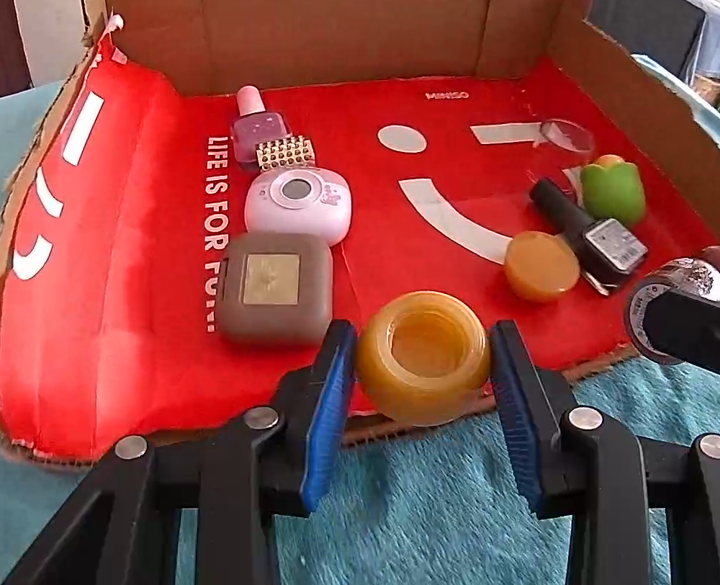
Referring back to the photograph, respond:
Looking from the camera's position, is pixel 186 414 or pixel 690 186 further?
pixel 690 186

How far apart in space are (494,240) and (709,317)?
5.59 inches

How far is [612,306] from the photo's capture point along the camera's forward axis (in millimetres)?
207

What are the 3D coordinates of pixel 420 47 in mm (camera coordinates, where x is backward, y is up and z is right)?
(-298, 185, 43)

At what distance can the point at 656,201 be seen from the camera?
9.34 inches

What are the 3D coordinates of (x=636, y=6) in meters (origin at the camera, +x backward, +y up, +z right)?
(-0.917, 0.826, 0.804)

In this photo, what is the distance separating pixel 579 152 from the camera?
0.231 m

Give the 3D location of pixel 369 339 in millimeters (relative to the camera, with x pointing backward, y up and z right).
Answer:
(-111, -12, 2)

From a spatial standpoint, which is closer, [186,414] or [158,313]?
[186,414]

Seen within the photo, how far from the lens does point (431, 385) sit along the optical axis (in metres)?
0.104

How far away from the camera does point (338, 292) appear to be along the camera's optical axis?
20.2cm

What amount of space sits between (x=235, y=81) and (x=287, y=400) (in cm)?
27.5

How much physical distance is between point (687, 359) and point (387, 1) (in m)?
0.288

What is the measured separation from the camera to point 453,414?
109mm

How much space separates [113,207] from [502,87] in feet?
1.003

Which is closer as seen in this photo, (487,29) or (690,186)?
(690,186)

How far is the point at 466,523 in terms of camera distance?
14.9 cm

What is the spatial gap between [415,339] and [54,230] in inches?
6.75

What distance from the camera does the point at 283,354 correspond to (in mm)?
183

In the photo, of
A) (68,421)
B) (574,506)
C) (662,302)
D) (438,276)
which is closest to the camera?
(574,506)

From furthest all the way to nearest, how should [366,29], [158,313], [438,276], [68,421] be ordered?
1. [366,29]
2. [438,276]
3. [158,313]
4. [68,421]

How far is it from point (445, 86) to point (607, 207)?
0.559ft

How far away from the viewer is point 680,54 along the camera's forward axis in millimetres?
838
